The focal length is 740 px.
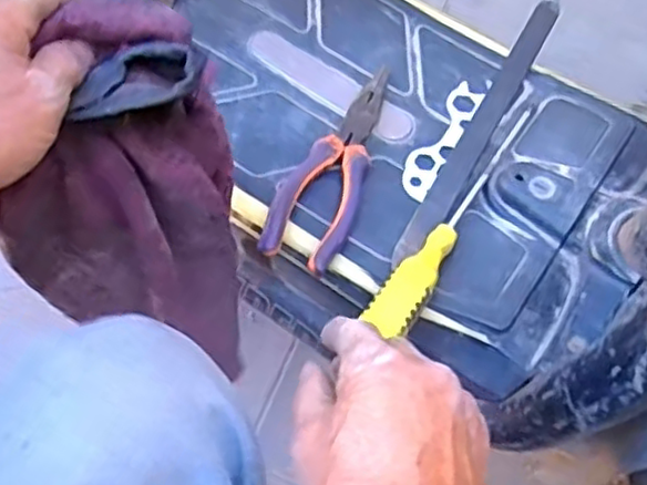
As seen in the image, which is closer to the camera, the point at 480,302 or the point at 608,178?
the point at 480,302

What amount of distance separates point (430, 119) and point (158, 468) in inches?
13.97

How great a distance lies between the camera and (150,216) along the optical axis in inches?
16.11

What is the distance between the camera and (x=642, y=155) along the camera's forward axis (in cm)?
54.7

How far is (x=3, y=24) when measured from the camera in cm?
32.0

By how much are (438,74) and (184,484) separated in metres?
0.39

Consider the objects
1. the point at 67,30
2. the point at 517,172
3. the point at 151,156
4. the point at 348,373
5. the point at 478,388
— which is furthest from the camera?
the point at 517,172

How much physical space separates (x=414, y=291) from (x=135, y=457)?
218 millimetres

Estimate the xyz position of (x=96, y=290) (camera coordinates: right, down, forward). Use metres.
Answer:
(-0.144, 0.031, 0.470)

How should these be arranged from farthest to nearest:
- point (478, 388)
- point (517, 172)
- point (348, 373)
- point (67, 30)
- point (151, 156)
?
point (517, 172), point (478, 388), point (151, 156), point (67, 30), point (348, 373)

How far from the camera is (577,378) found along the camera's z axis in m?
0.39

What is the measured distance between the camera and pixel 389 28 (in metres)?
0.60

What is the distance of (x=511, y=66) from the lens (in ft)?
1.92

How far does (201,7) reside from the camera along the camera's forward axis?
602mm

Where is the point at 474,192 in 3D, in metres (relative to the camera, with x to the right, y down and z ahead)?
(0.107, -0.036, 0.524)

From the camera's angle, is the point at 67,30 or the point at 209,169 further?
the point at 209,169

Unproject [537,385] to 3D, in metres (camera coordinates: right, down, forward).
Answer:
(0.124, 0.083, 0.430)

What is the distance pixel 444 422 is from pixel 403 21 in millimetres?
404

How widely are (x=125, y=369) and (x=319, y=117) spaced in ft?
0.95

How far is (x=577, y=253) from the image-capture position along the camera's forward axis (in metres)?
0.50

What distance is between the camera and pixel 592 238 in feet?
1.62

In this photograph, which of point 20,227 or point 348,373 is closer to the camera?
point 348,373

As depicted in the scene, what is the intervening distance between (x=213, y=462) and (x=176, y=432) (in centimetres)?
2.5
